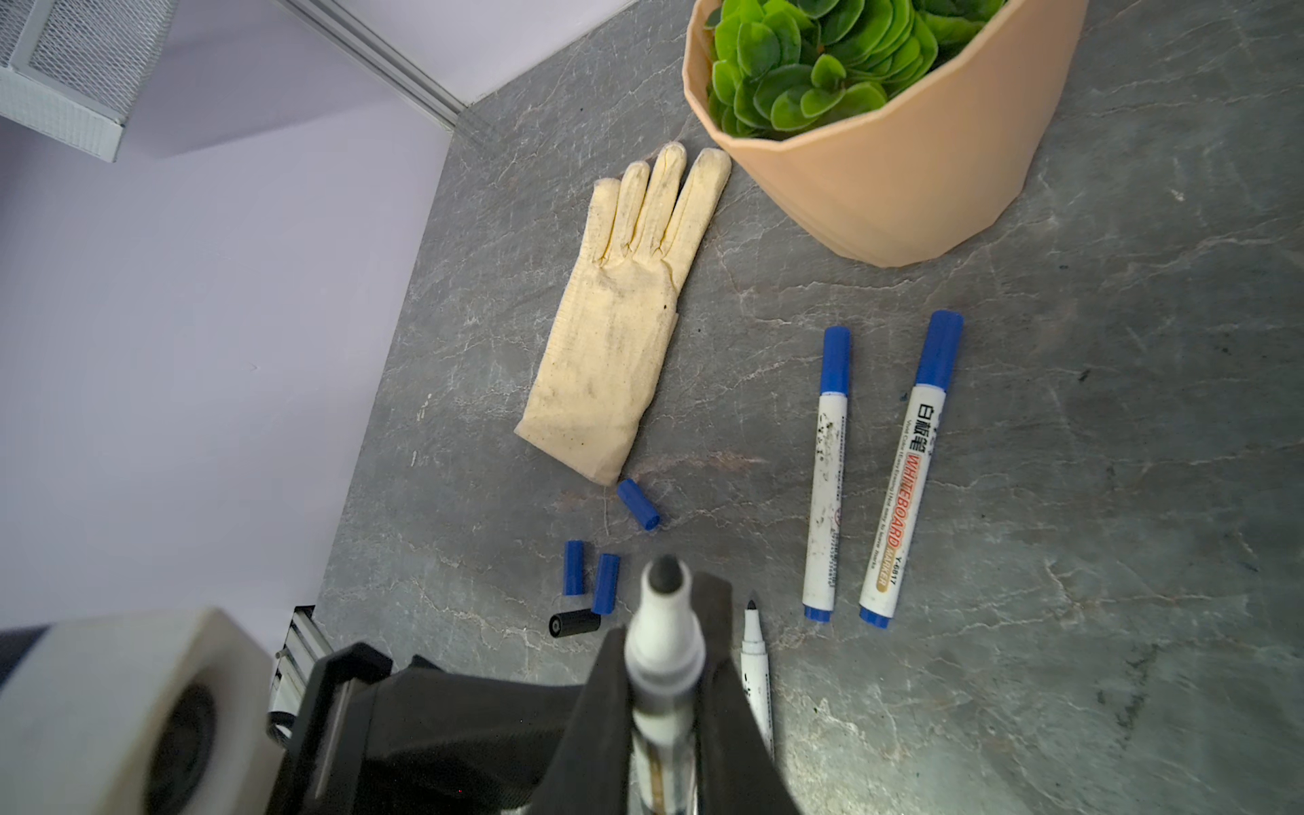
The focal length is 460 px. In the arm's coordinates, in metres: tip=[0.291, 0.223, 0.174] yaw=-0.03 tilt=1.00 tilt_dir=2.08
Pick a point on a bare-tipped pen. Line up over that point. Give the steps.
Bare-tipped pen: pixel (756, 671)
Going straight down, the gripper lands at: (859, 605)
Error right in the picture: about -0.054 m
Error up in the picture: about -0.031 m
Picture right, in the arm's axes = (cos(yaw), sin(yaw)) = (cos(-0.03), sin(-0.03)) = (1.000, -0.030)
Picture up, in the arm's axes = (-sin(yaw), cos(yaw)) = (0.030, 1.000)
Move = error right * picture right + error up * picture up = -0.054 * (1.000, -0.030) + (-0.031) * (0.030, 1.000) = (-0.055, -0.029) m
New position = tip + move = (0.291, 0.223) + (-0.055, -0.029) = (0.236, 0.194) m
Length of the move = sqrt((-0.055)^2 + (-0.029)^2) = 0.062 m
Lined up before moving (within 0.02 m)? 0.062 >= 0.02, so no
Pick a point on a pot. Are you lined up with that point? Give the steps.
Pot: pixel (881, 184)
Going straight down, the gripper lands at: (859, 605)
Error right in the picture: about 0.048 m
Error up in the picture: about 0.135 m
Picture right, in the arm's axes = (cos(yaw), sin(yaw)) = (cos(-0.03), sin(-0.03)) = (1.000, -0.030)
Picture up, in the arm's axes = (-sin(yaw), cos(yaw)) = (0.030, 1.000)
Move = error right * picture right + error up * picture up = 0.048 * (1.000, -0.030) + 0.135 * (0.030, 1.000) = (0.052, 0.134) m
New position = tip + move = (0.291, 0.223) + (0.052, 0.134) = (0.343, 0.357) m
Length of the move = sqrt(0.052^2 + 0.134^2) = 0.144 m
Lined up (within 0.02 m)? 0.144 >= 0.02, so no
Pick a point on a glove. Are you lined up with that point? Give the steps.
Glove: pixel (613, 331)
Going straight down, the gripper lands at: (859, 605)
Error right in the picture: about -0.154 m
Error up in the picture: about 0.173 m
Picture right, in the arm's axes = (cos(yaw), sin(yaw)) = (cos(-0.03), sin(-0.03)) = (1.000, -0.030)
Picture up, in the arm's axes = (-sin(yaw), cos(yaw)) = (0.030, 1.000)
Move = error right * picture right + error up * picture up = -0.154 * (1.000, -0.030) + 0.173 * (0.030, 1.000) = (-0.149, 0.178) m
New position = tip + move = (0.291, 0.223) + (-0.149, 0.178) = (0.142, 0.401) m
Length of the move = sqrt((-0.149)^2 + 0.178^2) = 0.232 m
Lined up (within 0.02 m)? 0.232 >= 0.02, so no
